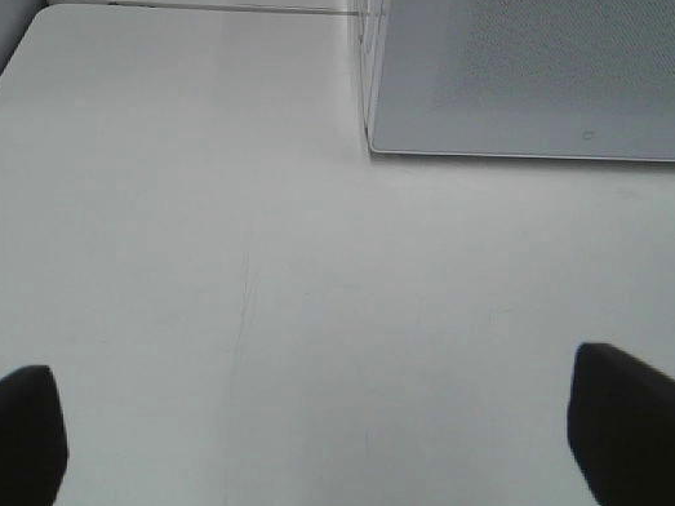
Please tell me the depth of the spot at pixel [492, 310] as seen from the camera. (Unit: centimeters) Approximately 45.7 centimeters.
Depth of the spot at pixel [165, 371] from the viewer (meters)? Approximately 0.413 meters.
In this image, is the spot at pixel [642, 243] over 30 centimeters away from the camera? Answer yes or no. Yes.
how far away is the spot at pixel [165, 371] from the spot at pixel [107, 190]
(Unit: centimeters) Approximately 18.5 centimeters.
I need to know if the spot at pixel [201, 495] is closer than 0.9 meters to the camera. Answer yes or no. Yes.
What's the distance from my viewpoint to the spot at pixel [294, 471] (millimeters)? Approximately 373 millimeters.
